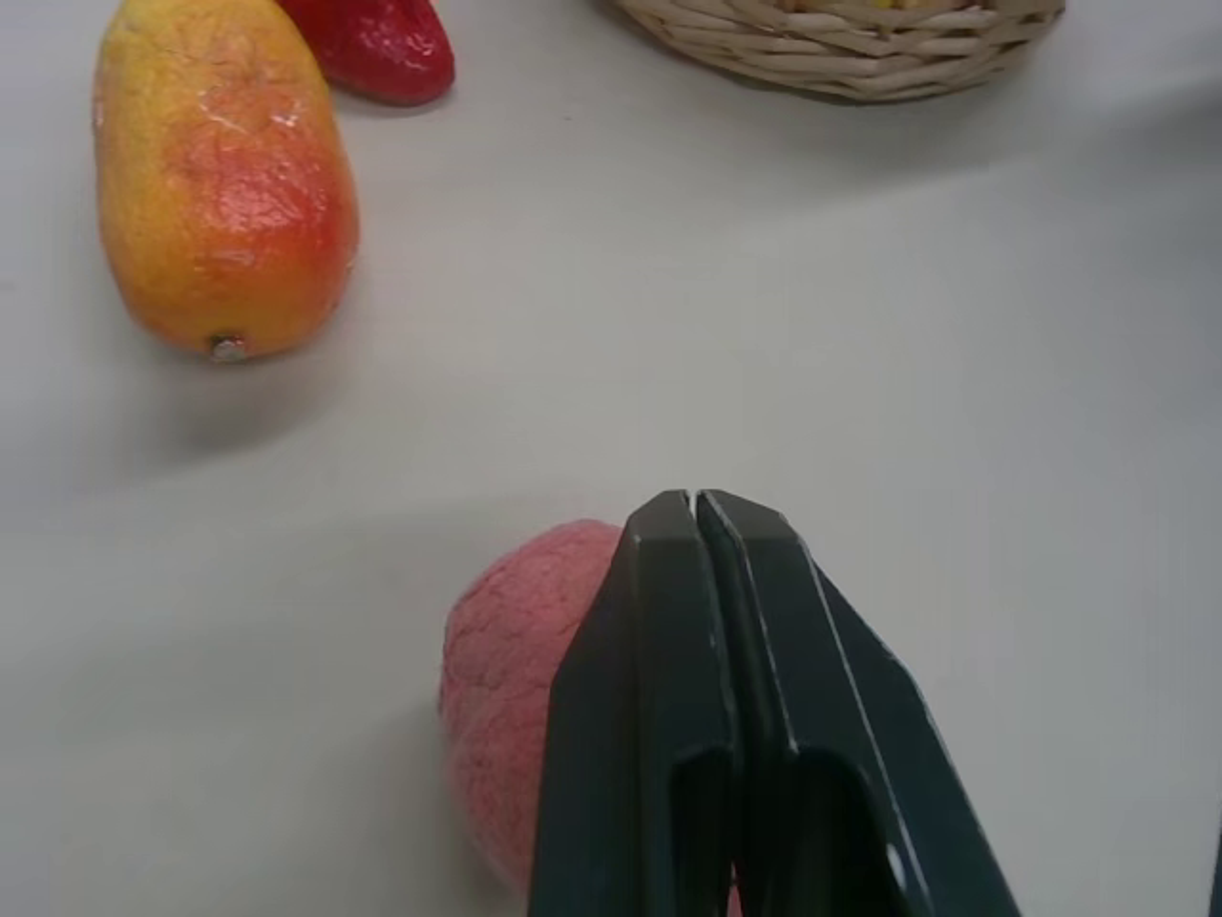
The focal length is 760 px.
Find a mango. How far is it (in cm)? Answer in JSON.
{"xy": [226, 191], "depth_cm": 14.6}
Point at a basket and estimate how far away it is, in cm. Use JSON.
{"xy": [854, 48], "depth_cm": 23.3}
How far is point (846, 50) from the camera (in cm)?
23.6
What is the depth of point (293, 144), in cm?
15.6
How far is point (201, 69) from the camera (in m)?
0.160
